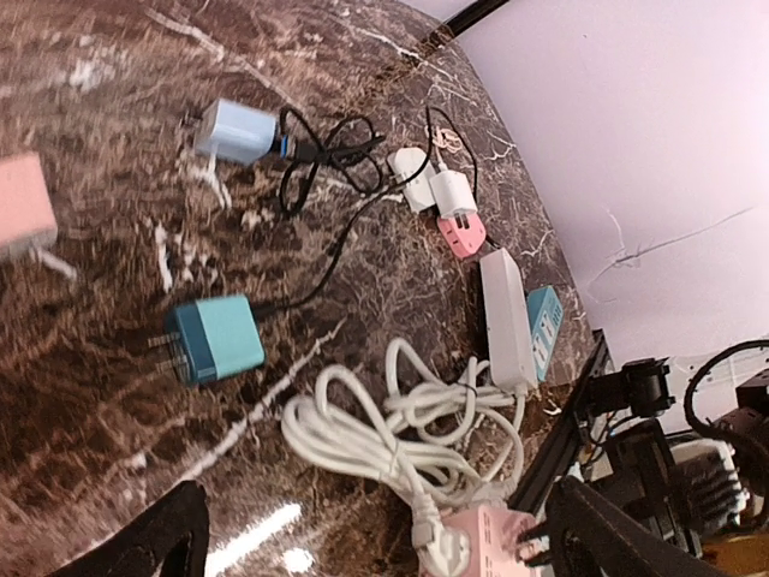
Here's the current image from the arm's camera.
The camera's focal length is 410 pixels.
* **the plug at pixel (443, 551) L/R of the fingertips:** Right
* **jaw tip to the cube at pixel (487, 535) distance:** 173 mm
* **finger-to-pink adapter at pixel (459, 231) gap:** 360 mm
* **fingertip-nearest of the white power strip at pixel (507, 315), the teal charger at pixel (216, 339):** The teal charger
* **the blue charger at pixel (234, 130) from fingertips, gripper axes:** 89 mm to the left; 83 mm up; 187 mm forward
